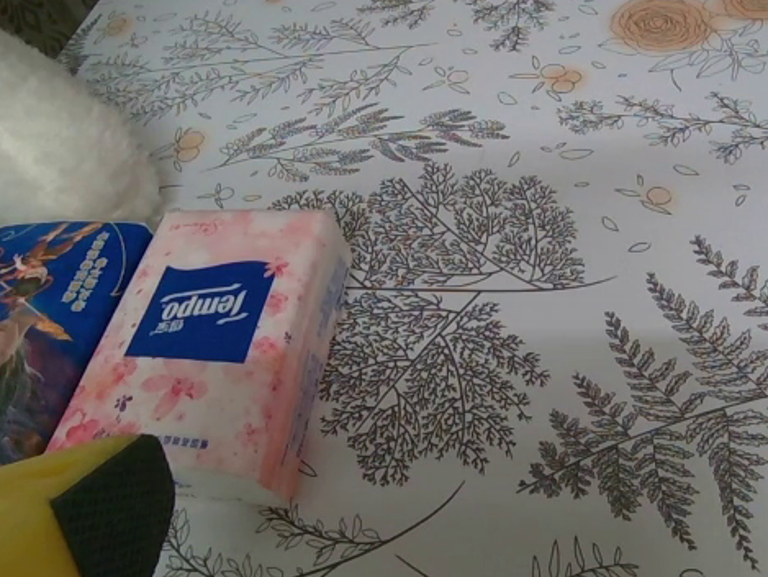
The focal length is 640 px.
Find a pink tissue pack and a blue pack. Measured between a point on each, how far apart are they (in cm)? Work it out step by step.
Pink tissue pack: at (215, 353), depth ~ 15.3 cm
Blue pack: at (15, 335), depth ~ 16.4 cm
Offset in the image plane ~ 5.7 cm
Depth offset = 16.4 - 15.3 = 1.1 cm
Distance = sqrt(offset in the image plane**2 + depth offset**2) = sqrt(5.7**2 + 1.1**2) = 5.8 cm
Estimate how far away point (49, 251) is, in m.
0.180
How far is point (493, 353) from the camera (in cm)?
17.6
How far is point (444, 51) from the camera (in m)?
0.264
